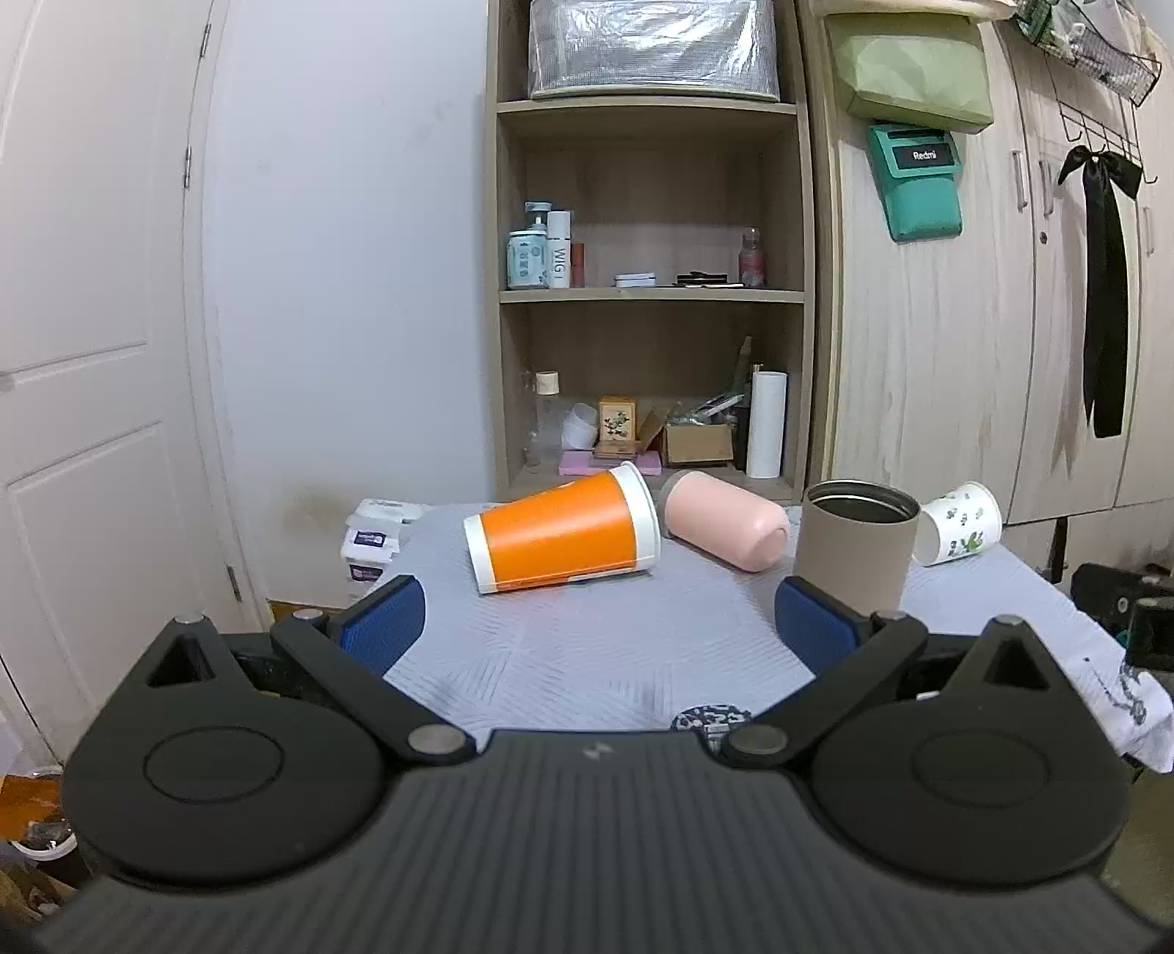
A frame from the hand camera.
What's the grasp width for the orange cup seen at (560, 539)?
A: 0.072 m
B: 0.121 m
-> A
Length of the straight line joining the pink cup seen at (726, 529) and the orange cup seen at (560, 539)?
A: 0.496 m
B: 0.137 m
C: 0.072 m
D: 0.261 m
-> B
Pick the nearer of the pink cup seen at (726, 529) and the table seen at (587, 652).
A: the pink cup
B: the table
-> B
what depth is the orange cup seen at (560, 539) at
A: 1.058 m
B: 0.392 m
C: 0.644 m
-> B
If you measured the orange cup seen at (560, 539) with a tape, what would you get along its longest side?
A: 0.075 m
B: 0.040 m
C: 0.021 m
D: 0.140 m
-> D
